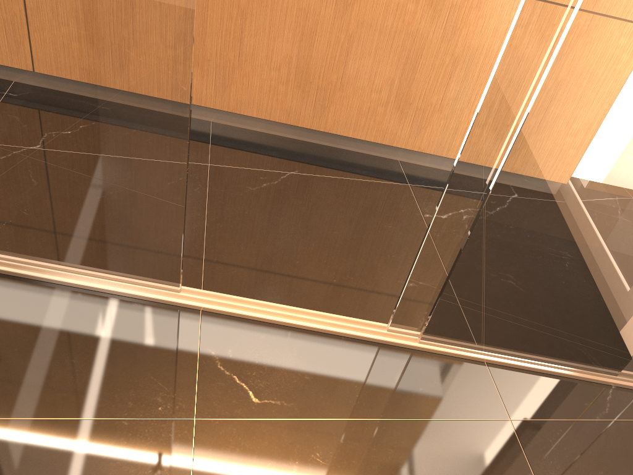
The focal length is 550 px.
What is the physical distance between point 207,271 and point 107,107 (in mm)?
747

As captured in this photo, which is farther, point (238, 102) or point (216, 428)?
point (238, 102)

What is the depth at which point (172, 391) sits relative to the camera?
5.31 feet

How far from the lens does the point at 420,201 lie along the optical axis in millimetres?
2686

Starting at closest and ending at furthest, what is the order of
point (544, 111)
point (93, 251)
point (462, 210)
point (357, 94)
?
point (544, 111), point (462, 210), point (93, 251), point (357, 94)

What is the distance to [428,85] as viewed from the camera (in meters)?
2.63

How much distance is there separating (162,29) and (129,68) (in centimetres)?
14

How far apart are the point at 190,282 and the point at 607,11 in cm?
149

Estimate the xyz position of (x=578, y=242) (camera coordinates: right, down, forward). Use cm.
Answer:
(77, 2, 161)

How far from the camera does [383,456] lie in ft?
5.22

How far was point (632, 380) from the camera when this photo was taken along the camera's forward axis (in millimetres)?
1977

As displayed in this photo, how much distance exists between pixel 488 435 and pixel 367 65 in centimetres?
170

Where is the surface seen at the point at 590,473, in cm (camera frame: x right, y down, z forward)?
(84, 72, 168)

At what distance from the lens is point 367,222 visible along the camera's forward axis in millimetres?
2465

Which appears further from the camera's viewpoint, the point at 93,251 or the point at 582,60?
the point at 93,251

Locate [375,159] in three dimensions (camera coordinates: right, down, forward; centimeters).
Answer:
(31, -41, 291)

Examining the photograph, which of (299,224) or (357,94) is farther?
(357,94)

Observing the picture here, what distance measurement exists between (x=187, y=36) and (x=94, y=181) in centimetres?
55

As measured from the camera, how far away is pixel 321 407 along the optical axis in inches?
65.9

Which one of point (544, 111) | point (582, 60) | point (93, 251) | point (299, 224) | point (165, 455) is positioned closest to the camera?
point (582, 60)

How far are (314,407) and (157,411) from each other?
0.46 meters

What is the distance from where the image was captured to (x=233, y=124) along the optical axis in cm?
289

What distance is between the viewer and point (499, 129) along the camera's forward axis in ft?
4.72
